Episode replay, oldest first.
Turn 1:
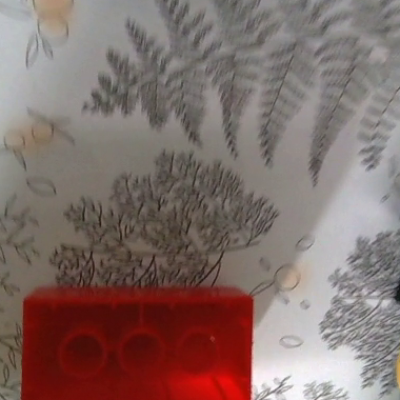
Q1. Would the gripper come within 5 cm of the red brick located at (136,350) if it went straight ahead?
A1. Yes

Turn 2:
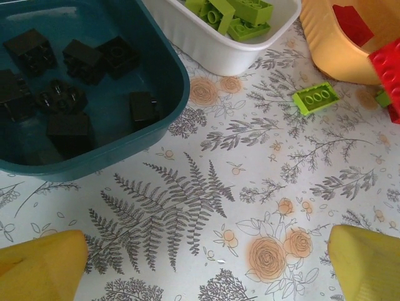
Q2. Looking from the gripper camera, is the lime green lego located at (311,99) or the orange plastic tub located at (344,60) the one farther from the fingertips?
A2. The orange plastic tub

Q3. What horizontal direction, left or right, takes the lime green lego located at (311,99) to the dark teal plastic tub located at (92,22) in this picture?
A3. Left

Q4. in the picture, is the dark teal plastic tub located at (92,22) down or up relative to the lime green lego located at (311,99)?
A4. Up

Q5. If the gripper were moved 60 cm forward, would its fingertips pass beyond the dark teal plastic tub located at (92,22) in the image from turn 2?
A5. Yes

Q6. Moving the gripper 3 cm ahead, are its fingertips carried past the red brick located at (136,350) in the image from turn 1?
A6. Yes

